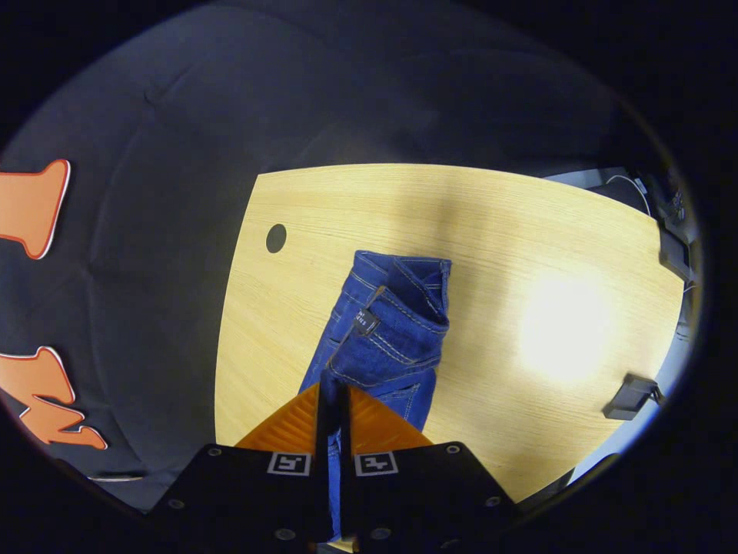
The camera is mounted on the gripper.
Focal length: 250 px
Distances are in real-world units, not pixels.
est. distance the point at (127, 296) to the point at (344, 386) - 0.39 meters
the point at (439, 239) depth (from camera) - 0.26 meters
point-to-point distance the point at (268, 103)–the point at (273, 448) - 0.58 meters
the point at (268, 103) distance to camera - 0.35 meters
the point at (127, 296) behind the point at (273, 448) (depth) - 0.18 meters
